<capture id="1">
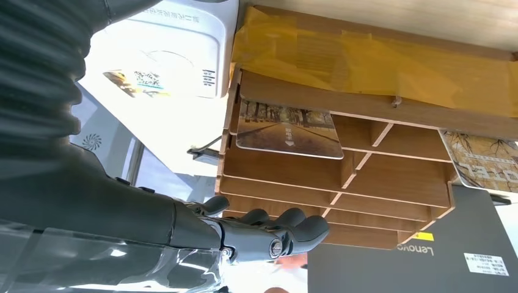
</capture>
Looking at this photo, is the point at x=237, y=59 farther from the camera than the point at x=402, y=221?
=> No.
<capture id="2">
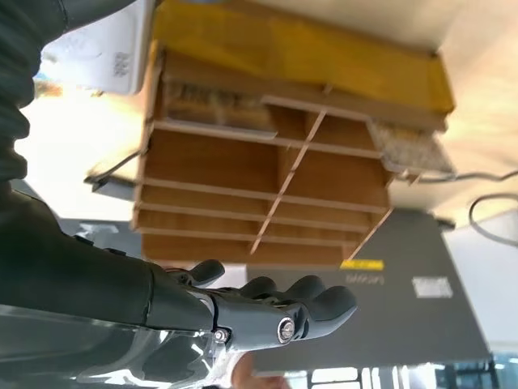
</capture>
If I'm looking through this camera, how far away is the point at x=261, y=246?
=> ~30.5 centimetres.
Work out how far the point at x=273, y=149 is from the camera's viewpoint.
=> ~27.2 centimetres.
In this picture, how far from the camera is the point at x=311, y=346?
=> ~40.9 centimetres.
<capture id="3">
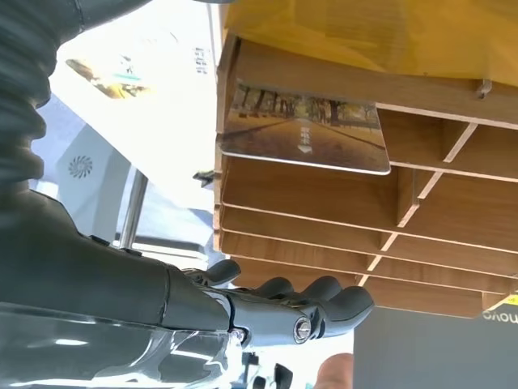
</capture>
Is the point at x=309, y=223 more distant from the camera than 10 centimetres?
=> Yes.
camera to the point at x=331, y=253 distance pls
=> ~23.4 centimetres.
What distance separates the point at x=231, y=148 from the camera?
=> ~11.5 centimetres.
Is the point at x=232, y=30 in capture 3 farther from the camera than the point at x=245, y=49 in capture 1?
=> No.
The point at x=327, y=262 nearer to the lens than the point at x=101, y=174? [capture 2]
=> Yes.
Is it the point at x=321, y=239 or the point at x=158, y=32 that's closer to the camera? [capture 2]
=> The point at x=158, y=32.
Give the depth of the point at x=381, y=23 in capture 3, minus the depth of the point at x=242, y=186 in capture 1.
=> -9.5 centimetres.
